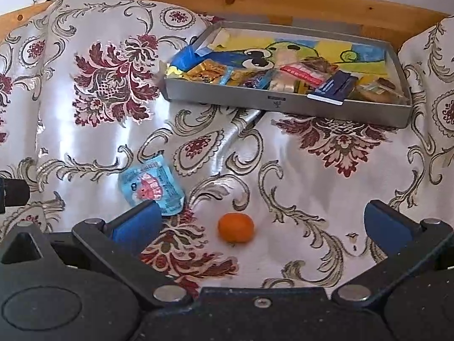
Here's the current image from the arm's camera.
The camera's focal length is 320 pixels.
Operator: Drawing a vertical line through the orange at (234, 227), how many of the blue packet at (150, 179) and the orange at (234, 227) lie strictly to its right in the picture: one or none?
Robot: none
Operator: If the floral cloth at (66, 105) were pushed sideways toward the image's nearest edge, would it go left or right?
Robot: left
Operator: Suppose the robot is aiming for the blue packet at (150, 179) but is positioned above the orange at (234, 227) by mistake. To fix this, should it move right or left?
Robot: left
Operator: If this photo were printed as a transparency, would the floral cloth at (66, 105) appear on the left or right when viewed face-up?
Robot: left
